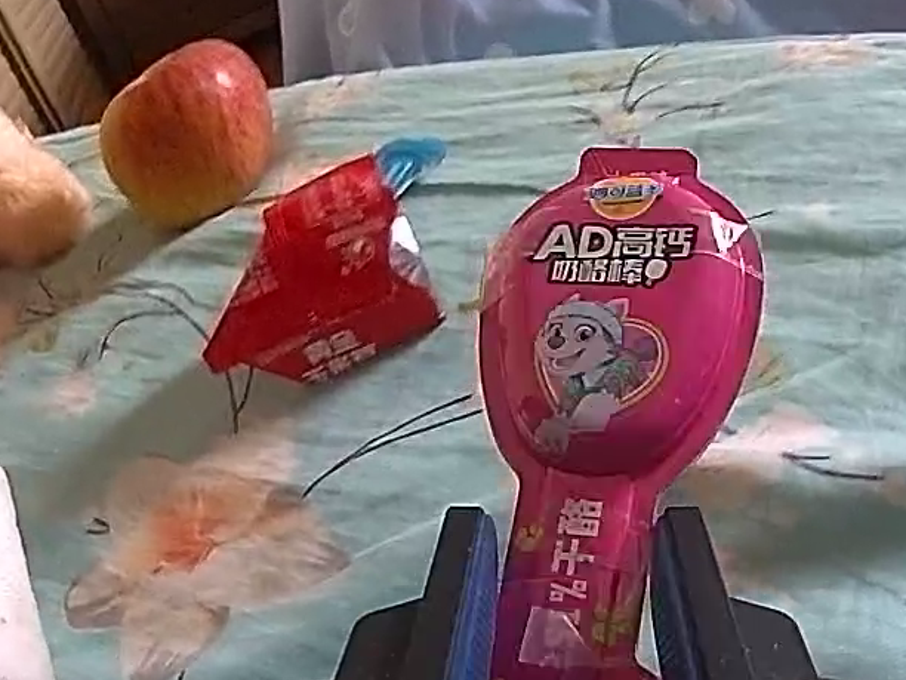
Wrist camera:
Prompt: If this photo were printed on thin paper and held up to a light, would the red snack wrapper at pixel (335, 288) look to the right or left of the apple when seen from the front?
Response: right

Prompt: Which side of the red snack wrapper, left or right in the camera view, faces away from the apple?
Response: right

Prompt: If the photo is cropped starting at the lower edge, would the red snack wrapper be removed before the apple?
Response: yes

